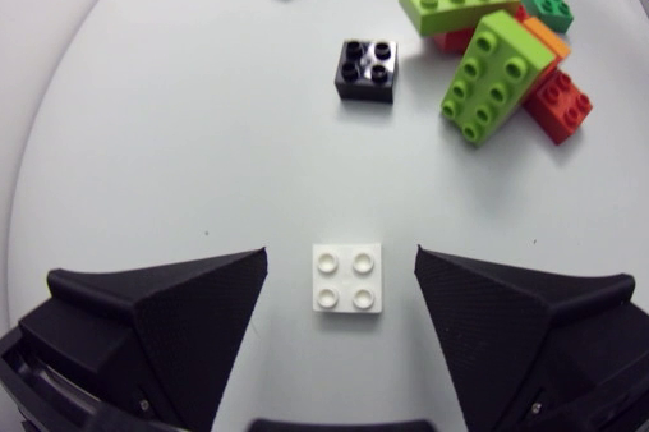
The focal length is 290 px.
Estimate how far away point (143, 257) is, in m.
0.169
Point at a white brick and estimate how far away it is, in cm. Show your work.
Pixel: (346, 276)
Edge pixels: (313, 278), (382, 278)
Span in pixels = 382 - 313 = 69 px
Physical span ~ 3.1 cm
Depth = focal length * physical span / span in pixels = 290 * 3.1 / 69 = 13.0 cm
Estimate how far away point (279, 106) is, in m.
0.173
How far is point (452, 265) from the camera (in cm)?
8.4
